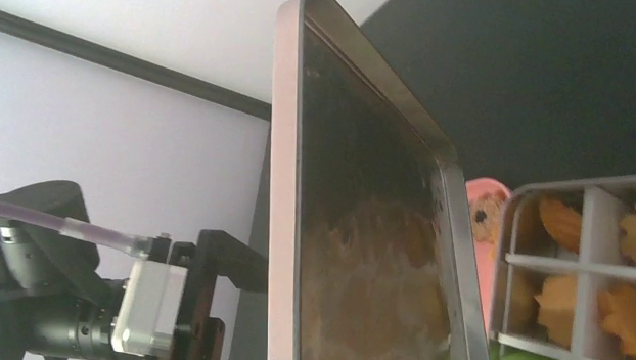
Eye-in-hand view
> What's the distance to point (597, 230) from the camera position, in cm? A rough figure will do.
24 cm
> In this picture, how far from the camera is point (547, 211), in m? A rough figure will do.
0.28 m
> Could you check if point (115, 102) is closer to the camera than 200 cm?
yes
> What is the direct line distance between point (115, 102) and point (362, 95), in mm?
813 mm
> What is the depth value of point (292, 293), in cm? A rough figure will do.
9 cm
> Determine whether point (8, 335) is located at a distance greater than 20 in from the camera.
no
